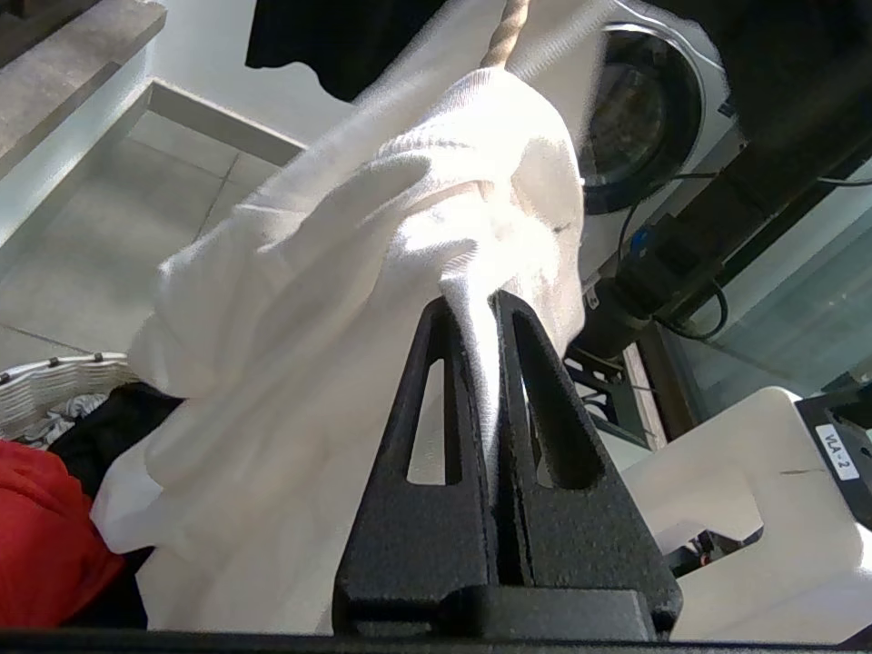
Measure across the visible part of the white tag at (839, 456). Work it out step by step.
Real size ≈ 3.7 cm
Edges: (822, 425), (851, 479)
Apparent size = sqrt((851 - 822)^2 + (479 - 425)^2) = 61 px
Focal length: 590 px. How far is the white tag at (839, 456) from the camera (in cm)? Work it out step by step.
Distance = focal length * real size / apparent size = 590 * 3.7 / 61 = 35.8 cm
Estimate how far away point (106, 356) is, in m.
0.585
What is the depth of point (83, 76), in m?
0.955
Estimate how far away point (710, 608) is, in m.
0.397
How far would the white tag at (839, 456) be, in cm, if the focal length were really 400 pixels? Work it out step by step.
Distance = focal length * real size / apparent size = 400 * 3.7 / 61 = 24.3 cm
